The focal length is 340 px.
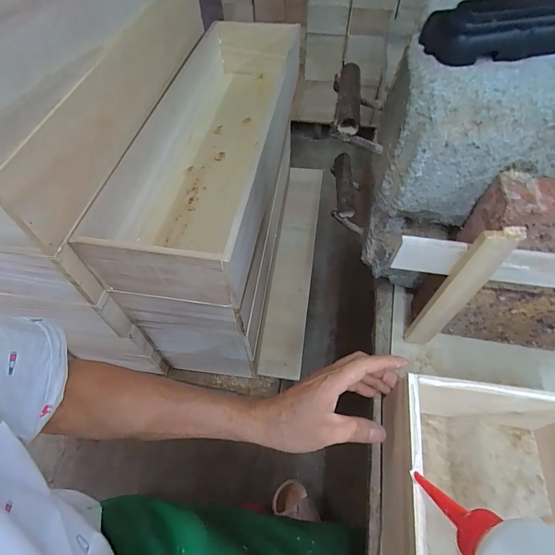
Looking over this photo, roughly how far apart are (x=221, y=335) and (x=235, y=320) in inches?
2.48

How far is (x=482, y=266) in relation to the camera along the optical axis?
27.4cm

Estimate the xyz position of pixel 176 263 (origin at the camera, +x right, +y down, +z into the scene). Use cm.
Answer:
(-10.0, -1.3, 33.4)

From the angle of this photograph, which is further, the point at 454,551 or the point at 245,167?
the point at 245,167

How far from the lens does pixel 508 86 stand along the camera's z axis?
23.5cm

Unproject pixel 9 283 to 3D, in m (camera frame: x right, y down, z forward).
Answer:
(-0.304, 0.007, 0.385)

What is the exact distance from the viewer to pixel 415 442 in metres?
0.267

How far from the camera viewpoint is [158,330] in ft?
1.624

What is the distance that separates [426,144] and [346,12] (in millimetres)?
1339

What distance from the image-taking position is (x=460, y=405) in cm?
33.0

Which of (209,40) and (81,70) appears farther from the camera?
(209,40)

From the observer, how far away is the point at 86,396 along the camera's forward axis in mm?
324

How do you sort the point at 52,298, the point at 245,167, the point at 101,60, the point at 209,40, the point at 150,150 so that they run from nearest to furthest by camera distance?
the point at 101,60 → the point at 52,298 → the point at 150,150 → the point at 245,167 → the point at 209,40

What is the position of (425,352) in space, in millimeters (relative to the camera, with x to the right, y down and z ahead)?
(174, 89, 401)

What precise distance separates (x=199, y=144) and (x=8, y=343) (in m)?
0.413

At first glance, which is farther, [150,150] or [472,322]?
[150,150]

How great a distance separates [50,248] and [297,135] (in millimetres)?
1696

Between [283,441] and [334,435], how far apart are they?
0.047 metres

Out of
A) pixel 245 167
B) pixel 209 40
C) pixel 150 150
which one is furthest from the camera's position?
pixel 209 40

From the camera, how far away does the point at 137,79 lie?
0.420 m

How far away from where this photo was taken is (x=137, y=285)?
1.271 ft

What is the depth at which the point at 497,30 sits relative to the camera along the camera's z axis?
238 mm

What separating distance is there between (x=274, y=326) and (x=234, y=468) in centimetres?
51.4
